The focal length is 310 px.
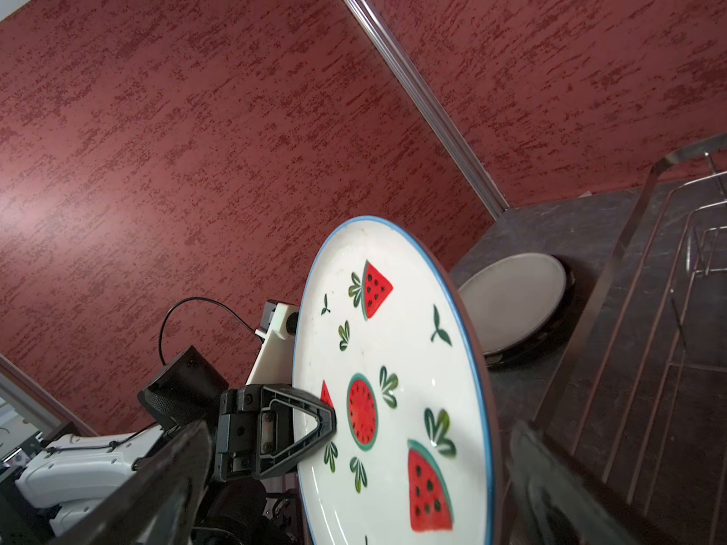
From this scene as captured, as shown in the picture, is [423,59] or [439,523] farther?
[423,59]

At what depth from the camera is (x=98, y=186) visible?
591mm

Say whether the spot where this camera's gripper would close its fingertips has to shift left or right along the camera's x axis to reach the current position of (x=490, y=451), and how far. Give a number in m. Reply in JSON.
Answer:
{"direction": "right", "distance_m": 0.046}

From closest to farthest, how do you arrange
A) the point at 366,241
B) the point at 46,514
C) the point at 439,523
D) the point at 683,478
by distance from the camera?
the point at 439,523 < the point at 366,241 < the point at 683,478 < the point at 46,514

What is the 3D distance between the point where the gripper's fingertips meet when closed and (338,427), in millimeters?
137

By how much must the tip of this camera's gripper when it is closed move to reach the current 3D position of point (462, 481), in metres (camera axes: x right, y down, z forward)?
(0.041, 0.026, 0.024)

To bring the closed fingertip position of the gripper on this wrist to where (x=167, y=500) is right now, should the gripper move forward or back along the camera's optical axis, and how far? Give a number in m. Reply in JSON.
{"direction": "back", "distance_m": 0.018}

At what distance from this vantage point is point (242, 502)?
0.384 meters

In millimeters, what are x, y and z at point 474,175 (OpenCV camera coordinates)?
(288, -238, 800)

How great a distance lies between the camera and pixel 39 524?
0.371m

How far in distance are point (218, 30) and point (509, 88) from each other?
60.7cm

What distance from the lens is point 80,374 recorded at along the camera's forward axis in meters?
0.606

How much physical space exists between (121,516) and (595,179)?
2.442 ft

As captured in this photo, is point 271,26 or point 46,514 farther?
point 271,26

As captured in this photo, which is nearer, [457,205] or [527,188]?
[527,188]

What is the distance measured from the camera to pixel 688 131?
1.416 ft

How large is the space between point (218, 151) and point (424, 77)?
0.502 meters

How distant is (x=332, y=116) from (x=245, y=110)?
0.639 feet

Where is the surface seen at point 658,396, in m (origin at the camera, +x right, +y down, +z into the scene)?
(0.260, 0.102, 0.281)

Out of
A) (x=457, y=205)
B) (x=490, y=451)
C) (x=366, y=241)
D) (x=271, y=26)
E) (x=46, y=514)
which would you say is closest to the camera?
(x=490, y=451)

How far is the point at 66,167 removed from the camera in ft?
1.884

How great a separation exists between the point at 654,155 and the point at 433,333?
58.2 cm

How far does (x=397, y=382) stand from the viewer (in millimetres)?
163

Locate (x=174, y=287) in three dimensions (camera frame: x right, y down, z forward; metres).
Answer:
(-0.402, 0.030, 0.642)

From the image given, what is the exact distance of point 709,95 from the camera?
0.390 metres

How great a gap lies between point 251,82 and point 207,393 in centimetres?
61.8

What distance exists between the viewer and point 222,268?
0.666 m
